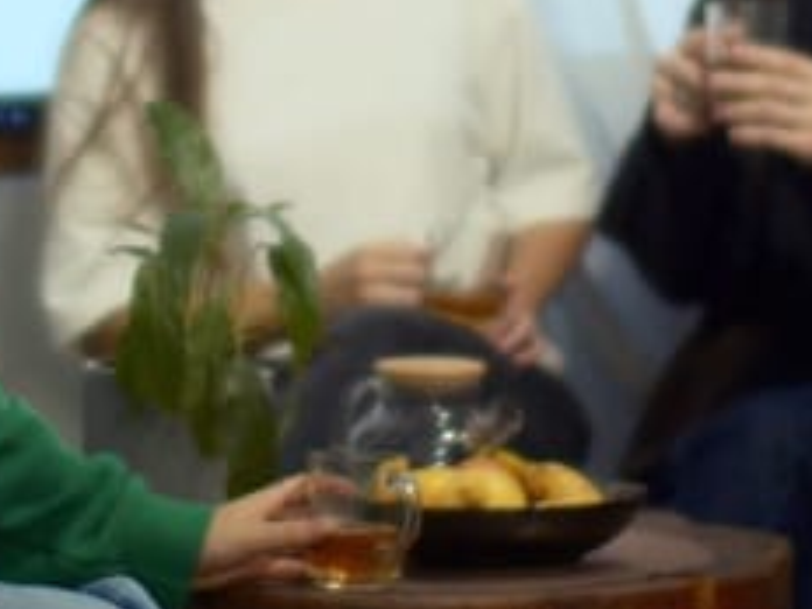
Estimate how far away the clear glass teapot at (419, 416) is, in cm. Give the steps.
Edge pixels: (341, 412), (523, 412)
Real size: about 14.9 cm
Size in pixels = 523 - 341 = 182 px
Focal length: about 3430 px
Depth = focal length * real size / size in pixels = 3430 * 14.9 / 182 = 280.8 cm
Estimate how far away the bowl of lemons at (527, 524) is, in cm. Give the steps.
Edge pixels: (418, 497), (642, 497)
Real size: about 17.2 cm
Size in pixels = 642 - 418 = 224 px
Depth = focal length * real size / size in pixels = 3430 * 17.2 / 224 = 263.4 cm
